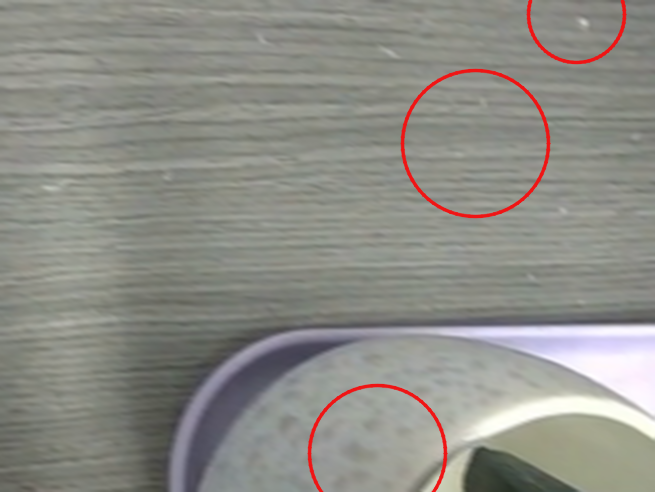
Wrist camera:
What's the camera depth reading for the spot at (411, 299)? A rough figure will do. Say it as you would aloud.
twenty-four centimetres
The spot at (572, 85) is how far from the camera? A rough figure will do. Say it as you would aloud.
twenty-seven centimetres
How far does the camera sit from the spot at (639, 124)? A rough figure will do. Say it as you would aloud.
twenty-eight centimetres
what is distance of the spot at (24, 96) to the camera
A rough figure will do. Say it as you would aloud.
twenty-one centimetres
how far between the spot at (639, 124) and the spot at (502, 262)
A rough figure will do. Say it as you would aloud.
six centimetres
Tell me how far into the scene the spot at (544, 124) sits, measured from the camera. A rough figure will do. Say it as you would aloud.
twenty-seven centimetres
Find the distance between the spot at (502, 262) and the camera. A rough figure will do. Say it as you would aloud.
twenty-six centimetres
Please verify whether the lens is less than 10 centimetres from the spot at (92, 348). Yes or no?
no
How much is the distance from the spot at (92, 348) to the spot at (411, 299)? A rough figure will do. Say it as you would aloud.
eight centimetres
